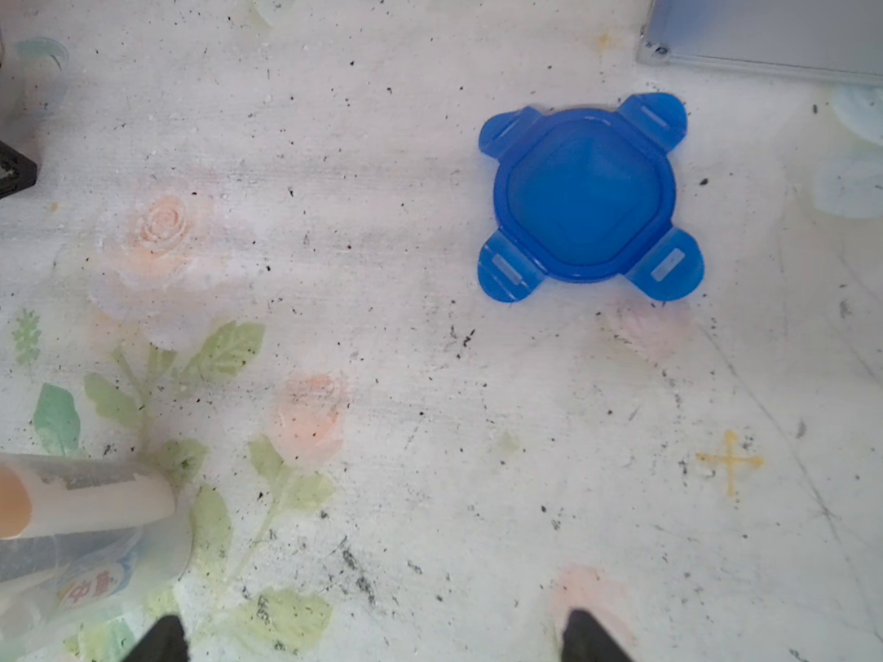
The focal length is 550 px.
1. What is the current distance between the fingertips and the blue four-tabbed plastic lid at (589, 200)?
[A] 39 centimetres
[B] 66 centimetres
[C] 24 centimetres
[D] 110 centimetres
C
